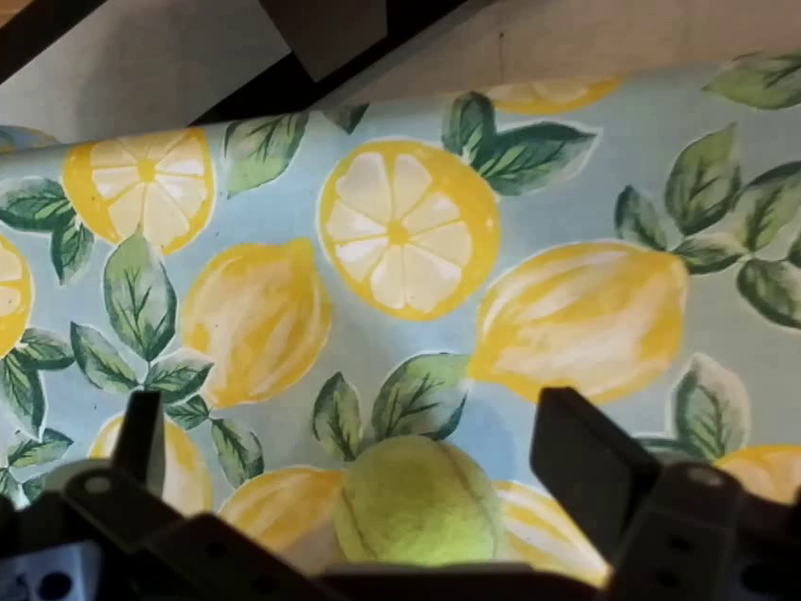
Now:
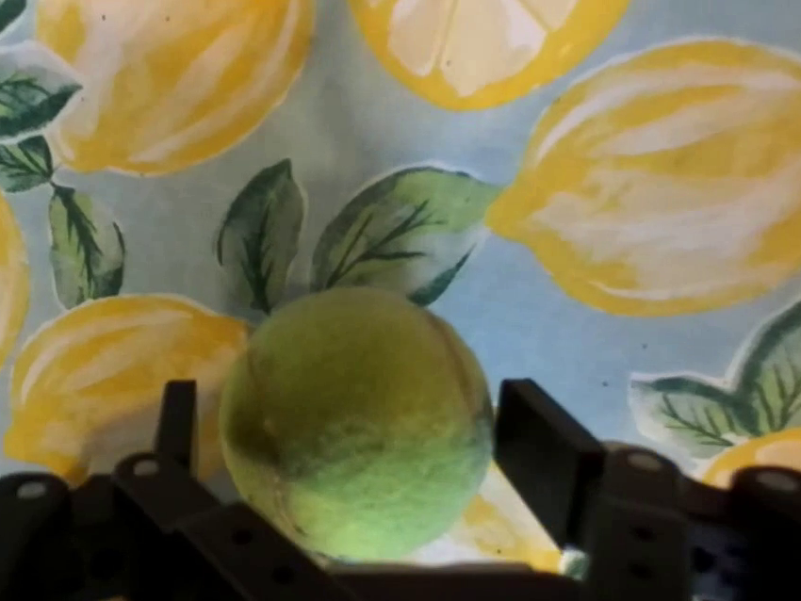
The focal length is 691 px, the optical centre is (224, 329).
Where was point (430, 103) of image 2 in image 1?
[409, 321]
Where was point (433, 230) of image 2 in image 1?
[439, 388]
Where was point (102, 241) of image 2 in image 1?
[246, 444]
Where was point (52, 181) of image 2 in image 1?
[209, 417]
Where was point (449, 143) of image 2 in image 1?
[428, 339]
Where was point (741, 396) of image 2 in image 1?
[683, 439]
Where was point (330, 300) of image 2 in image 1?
[381, 448]
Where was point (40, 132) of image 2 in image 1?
[197, 393]
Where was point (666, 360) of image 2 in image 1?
hidden
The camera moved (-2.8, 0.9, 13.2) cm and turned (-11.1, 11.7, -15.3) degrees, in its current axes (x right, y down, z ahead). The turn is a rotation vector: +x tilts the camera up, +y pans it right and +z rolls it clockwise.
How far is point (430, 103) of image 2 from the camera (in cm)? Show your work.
Match in image 1: (409, 321)
Lens distortion: small
Without the rotation = (409, 321) rotated by (11.1, -11.7, 15.3) degrees = (280, 219)
Disparity in x = 280 - 430 = -150 px
Pixels from centre = 280 - 224 = 56 px
Depth = (focal length * move right - pixels from centre * move ahead) / disparity = (691 * (-2.8) - 56 * 13.2) / (-150) = (-1934.8 - 739.2) / (-150) = -2674 / (-150) = 17.8 cm
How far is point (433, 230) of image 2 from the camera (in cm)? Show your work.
Match in image 1: (439, 388)
Lens distortion: small
Without the rotation = (439, 388) rotated by (11.1, -11.7, 15.3) degrees = (288, 289)
Disparity in x = 288 - 433 = -145 px
Pixels from centre = 288 - 224 = 64 px
Depth = (focal length * move right - pixels from centre * move ahead) / disparity = (691 * (-2.8) - 64 * 13.2) / (-145) = (-1934.8 - 844.8) / (-145) = -2779.6 / (-145) = 19.2 cm
